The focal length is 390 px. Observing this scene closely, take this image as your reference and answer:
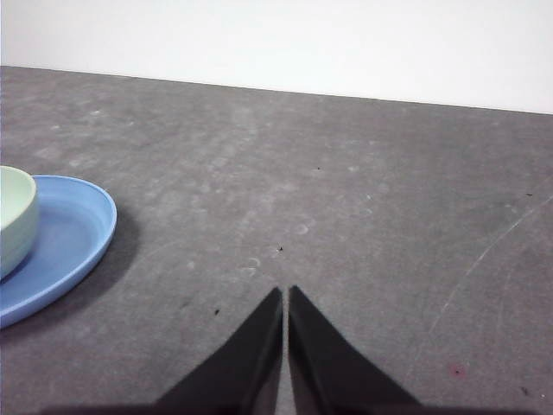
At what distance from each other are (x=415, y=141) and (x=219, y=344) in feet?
1.316

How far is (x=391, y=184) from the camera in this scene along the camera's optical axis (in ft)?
1.417

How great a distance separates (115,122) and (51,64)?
361 mm

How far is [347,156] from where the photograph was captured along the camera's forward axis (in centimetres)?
49.1

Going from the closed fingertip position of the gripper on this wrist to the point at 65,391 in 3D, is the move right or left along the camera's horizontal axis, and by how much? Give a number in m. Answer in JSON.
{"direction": "left", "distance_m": 0.125}

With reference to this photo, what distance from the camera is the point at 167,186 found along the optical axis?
0.420 meters

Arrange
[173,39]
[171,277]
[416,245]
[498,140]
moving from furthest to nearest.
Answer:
[173,39], [498,140], [416,245], [171,277]

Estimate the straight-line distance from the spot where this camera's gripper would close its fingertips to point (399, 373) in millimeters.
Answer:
150

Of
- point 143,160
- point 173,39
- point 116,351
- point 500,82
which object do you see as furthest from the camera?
point 173,39

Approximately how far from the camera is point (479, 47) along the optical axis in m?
0.610

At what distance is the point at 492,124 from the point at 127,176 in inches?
20.59

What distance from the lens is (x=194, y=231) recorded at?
0.352 meters

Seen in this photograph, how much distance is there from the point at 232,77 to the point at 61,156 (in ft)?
1.164

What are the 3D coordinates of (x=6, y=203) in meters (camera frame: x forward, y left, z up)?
(0.319, 0.226, 0.002)

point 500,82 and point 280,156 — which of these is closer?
point 280,156

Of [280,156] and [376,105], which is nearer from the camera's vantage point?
[280,156]

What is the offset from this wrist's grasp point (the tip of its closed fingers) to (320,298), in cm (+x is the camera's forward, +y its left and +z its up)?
(16.3, -2.7, -3.8)

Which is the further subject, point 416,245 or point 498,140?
point 498,140

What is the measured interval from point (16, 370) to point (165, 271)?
0.111 meters

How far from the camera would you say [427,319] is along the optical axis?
0.893 feet

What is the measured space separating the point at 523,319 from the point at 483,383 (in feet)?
0.229

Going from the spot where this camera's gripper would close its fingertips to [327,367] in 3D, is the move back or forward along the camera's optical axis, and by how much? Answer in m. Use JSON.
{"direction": "back", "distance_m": 0.046}

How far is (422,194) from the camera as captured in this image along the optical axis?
0.416 metres

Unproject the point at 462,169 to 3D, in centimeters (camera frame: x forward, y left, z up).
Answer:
(46.5, -21.3, 4.4)

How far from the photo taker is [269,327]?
9.4cm

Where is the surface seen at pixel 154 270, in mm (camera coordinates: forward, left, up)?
(307, 102, -50)

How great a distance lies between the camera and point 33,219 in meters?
0.286
